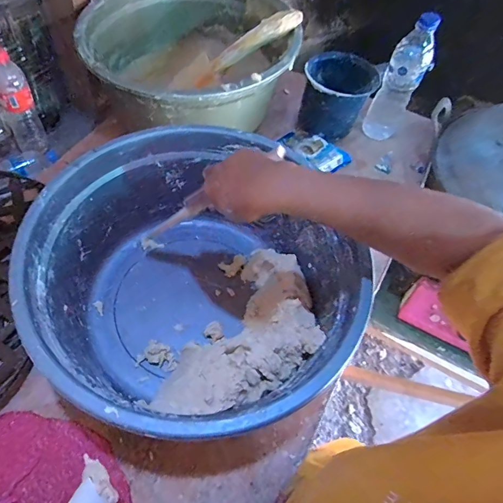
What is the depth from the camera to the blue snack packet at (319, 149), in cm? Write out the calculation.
Edge pixels: (286, 134), (344, 167)
Physical span across the line of sight: about 13.5 cm
Span in pixels = sqrt((344 - 286)^2 + (167 - 134)^2) = 67 px
Focal length: about 370 px
Depth = focal length * physical span / span in pixels = 370 * 13.5 / 67 = 74.6 cm
